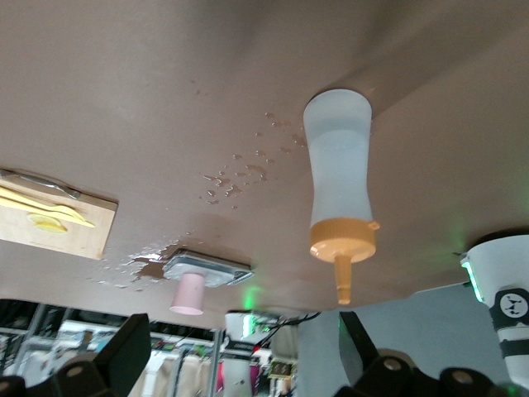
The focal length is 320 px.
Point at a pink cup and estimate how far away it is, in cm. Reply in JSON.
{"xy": [191, 293], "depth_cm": 73.1}
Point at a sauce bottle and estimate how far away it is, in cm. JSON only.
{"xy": [339, 177], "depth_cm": 28.5}
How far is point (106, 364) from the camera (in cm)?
11.2
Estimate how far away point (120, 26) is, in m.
0.276
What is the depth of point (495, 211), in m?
0.494
